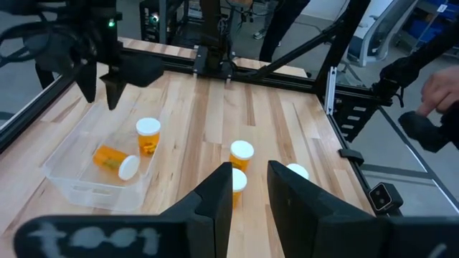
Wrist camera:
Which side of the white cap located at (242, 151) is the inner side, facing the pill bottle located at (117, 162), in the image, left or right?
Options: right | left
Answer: left
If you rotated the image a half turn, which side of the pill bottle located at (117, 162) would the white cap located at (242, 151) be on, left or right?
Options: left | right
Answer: left
